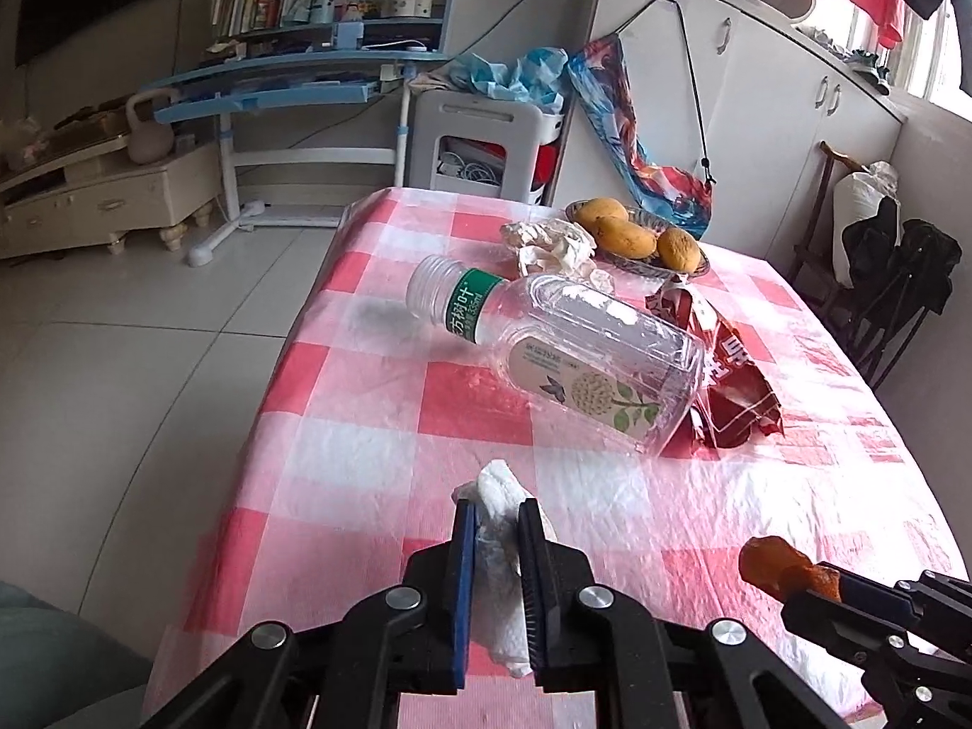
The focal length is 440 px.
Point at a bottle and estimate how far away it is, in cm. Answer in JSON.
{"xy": [569, 343], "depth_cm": 19.5}
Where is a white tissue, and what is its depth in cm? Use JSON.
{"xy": [498, 494], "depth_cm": 12.7}
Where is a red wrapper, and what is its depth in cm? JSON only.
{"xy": [738, 398], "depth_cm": 23.5}
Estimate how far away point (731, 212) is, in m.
1.116
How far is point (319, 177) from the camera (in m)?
1.250
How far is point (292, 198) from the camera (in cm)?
129.0
